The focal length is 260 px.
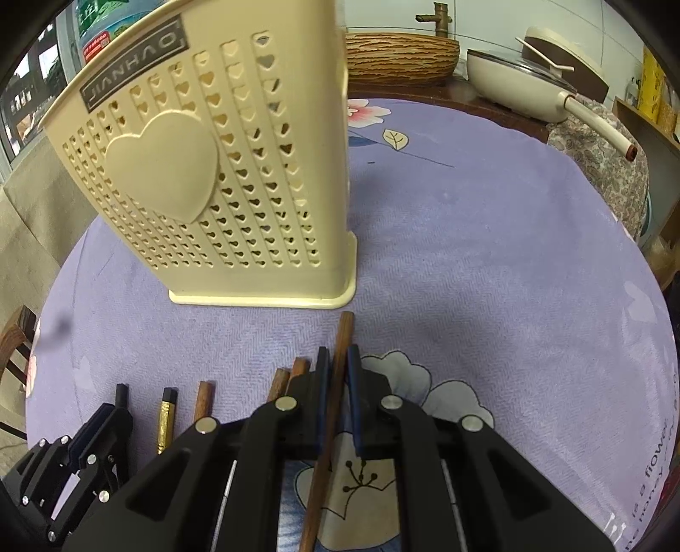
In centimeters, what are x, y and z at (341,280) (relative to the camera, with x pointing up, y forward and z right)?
(0.4, 13.5, 0.1)

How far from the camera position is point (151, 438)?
0.338 ft

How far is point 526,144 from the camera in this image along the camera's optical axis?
0.243 meters

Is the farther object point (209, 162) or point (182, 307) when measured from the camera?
point (182, 307)

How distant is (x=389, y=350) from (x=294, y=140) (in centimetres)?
10.3

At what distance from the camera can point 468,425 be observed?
0.063m

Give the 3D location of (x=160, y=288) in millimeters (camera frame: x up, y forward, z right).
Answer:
(0, 167, -139)

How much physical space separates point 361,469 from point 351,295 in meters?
0.092

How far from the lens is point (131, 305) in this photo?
0.160m

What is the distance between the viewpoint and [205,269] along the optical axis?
0.419ft

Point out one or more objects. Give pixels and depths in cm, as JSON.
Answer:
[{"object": "cream holder", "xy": [221, 178], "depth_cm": 7.9}, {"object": "brown chopstick", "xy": [342, 336], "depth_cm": 13.0}]

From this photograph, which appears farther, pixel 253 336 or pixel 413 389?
pixel 253 336

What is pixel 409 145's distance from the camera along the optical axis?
0.819 feet

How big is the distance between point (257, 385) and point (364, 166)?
205 millimetres

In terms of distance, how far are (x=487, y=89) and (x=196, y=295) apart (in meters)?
0.633

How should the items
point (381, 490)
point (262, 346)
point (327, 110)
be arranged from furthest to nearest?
point (262, 346)
point (381, 490)
point (327, 110)

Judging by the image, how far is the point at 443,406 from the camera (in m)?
0.106

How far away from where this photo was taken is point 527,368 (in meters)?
0.106
